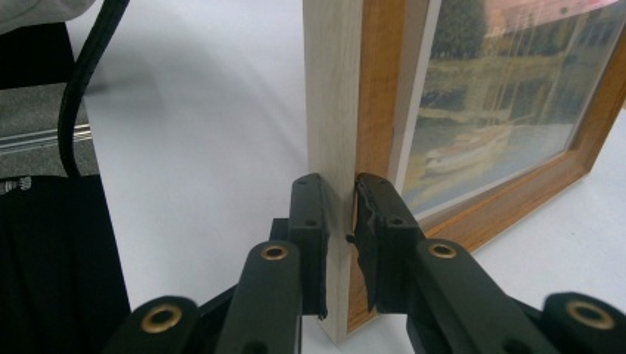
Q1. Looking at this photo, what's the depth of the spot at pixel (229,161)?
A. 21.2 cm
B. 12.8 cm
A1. A

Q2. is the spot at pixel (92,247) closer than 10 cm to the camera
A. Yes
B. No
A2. B

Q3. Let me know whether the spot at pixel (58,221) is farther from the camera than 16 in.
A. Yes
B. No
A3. B

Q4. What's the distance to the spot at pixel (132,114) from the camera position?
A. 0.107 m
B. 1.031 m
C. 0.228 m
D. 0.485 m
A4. C

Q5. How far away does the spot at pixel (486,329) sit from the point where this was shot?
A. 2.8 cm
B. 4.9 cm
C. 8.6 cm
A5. B

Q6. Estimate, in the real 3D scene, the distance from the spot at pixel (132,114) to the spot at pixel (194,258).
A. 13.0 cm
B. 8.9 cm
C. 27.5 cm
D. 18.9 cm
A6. A

